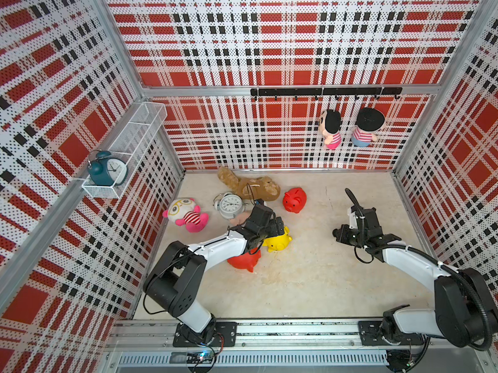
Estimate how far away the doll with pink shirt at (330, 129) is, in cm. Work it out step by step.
Actual size ≈ 16.9 cm
Opposite edges: (329, 109), (330, 149)
Apparent size = √((330 - 329)² + (149 - 109)²) = 40 px
Focal length ≈ 230 px
Depth = focal length · actual size / apparent size = 230 · 16.9 / 40 = 97.2 cm
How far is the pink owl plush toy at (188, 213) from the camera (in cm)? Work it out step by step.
Actual size ≈ 13.8 cm
Opposite edges: (180, 226), (195, 200)
Apparent size = √((195 - 180)² + (226 - 200)²) = 30 px
Depth = focal length · actual size / apparent size = 230 · 13.8 / 30 = 105.8 cm
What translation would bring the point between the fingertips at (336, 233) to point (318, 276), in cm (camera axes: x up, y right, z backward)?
-15.7, -7.8, 3.3
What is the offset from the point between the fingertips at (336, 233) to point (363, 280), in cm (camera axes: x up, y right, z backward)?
-16.9, 8.8, 4.6
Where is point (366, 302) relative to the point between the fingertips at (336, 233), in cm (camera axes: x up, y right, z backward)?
-23.1, 8.6, 8.8
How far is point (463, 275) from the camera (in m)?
0.47
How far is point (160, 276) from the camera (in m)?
0.47
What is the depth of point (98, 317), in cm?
70.7
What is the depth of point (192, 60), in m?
0.84
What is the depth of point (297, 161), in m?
1.27
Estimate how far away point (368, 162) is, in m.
1.25
